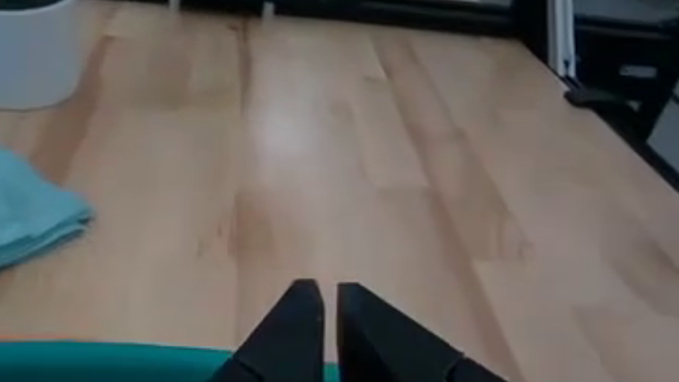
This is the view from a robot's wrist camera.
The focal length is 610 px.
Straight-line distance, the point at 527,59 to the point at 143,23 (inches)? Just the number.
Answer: 16.8
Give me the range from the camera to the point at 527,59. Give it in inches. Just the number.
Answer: 28.3
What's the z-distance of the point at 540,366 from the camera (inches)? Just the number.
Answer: 12.2
